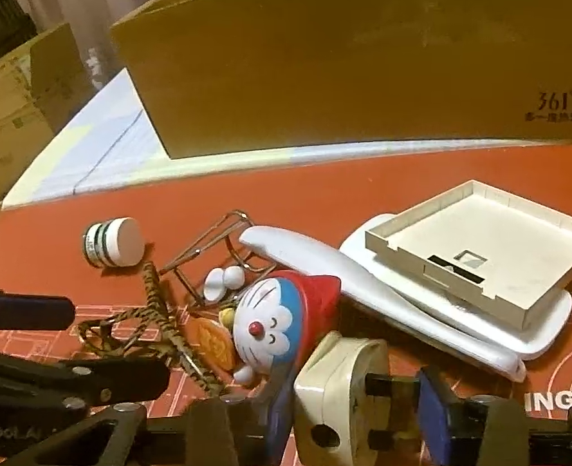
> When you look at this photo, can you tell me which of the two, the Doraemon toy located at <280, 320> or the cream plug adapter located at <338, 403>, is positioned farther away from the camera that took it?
Doraemon toy
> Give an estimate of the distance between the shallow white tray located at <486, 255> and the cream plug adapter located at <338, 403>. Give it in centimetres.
12.2
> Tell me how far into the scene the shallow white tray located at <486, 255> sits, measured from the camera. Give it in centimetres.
20.4
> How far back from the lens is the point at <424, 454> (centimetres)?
16.0
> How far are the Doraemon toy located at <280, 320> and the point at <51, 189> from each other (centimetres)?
36.8
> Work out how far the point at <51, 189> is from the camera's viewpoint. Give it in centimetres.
44.8
